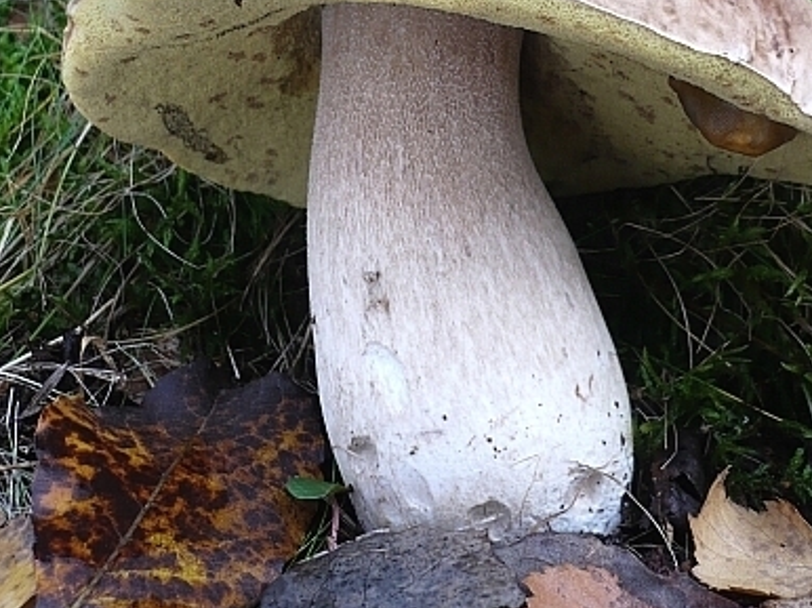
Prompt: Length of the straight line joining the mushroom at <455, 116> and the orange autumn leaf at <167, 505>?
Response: 90 millimetres

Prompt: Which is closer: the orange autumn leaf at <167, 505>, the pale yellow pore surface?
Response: the orange autumn leaf

